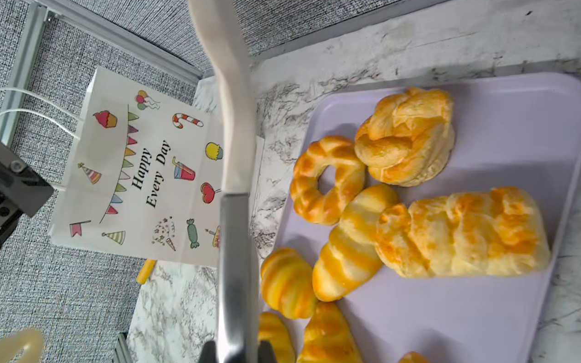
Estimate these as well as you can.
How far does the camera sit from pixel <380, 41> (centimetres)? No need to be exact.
40 cm, roughly.
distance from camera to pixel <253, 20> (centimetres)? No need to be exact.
I'd estimate 56 cm.
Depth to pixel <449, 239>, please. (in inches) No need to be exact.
10 in from the camera.
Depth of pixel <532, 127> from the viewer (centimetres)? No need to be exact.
Its depth is about 27 cm.
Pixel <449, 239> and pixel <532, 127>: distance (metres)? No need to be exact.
Close to 0.11 m.
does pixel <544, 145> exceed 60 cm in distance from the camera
no
